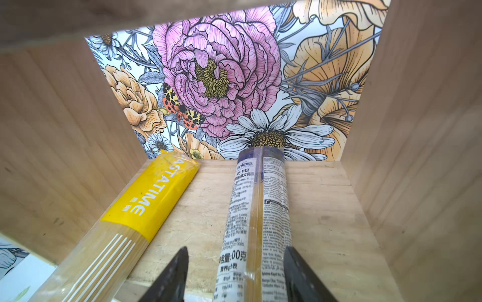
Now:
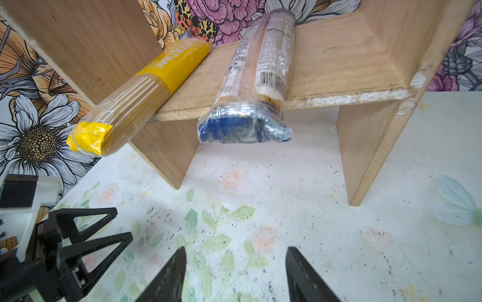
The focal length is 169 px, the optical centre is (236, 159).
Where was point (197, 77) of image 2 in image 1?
[183, 213]
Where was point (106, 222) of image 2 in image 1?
out of view
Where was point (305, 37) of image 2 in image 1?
[295, 184]
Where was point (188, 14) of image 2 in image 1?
[176, 102]
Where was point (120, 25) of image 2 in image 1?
[99, 144]
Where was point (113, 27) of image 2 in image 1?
[90, 149]
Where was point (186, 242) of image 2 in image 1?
out of view
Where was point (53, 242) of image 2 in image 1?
out of view
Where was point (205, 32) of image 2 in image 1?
[192, 118]
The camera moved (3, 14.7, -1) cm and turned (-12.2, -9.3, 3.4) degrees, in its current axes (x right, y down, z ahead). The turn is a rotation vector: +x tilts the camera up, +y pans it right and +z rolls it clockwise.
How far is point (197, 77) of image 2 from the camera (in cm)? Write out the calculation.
In image 1: (183, 213)
Lens distortion: small, but non-square pixels can throw off triangulation
Depth by eye ~ 27.4 cm
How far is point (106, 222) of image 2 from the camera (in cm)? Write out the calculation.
In image 1: out of view, so can't triangulate
Depth by eye ~ 31.7 cm
